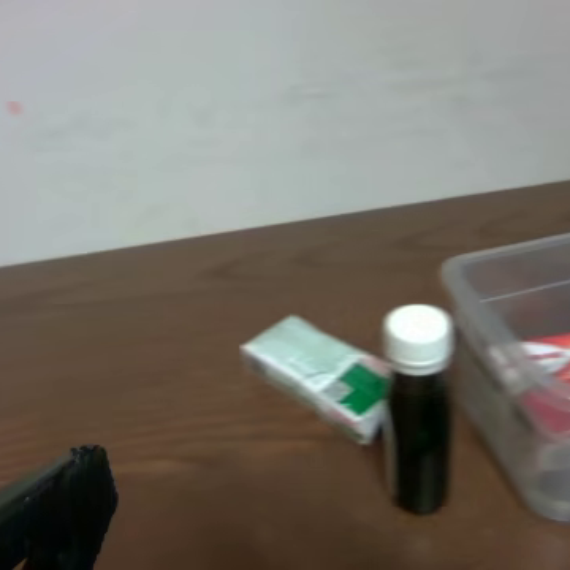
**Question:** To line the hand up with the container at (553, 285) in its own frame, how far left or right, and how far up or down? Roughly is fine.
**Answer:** Aligning the claw with the container at (553, 285) in gripper coordinates takes 138 millimetres to the right and 77 millimetres down.

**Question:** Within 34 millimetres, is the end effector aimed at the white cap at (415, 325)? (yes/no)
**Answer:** no

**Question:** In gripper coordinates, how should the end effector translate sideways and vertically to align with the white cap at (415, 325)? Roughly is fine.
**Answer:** Move 32 millimetres to the right and 46 millimetres down.

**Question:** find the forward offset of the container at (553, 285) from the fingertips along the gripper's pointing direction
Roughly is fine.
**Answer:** 235 millimetres ahead.

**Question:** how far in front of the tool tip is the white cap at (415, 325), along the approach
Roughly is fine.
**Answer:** Still 130 millimetres.

